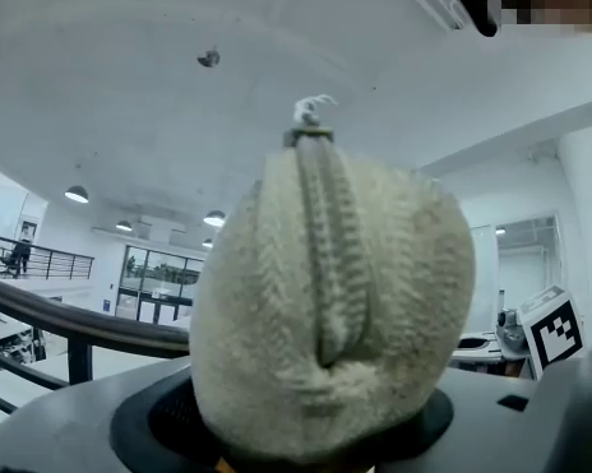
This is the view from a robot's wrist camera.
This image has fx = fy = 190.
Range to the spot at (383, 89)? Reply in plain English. The camera is 1.90 m from the spot at (383, 89).
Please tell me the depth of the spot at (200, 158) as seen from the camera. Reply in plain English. Close to 3.64 m.
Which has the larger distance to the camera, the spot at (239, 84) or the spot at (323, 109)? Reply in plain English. That's the spot at (323, 109).
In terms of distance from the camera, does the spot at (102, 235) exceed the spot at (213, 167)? Yes.
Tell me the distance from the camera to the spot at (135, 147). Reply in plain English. Maybe 3.05 m.
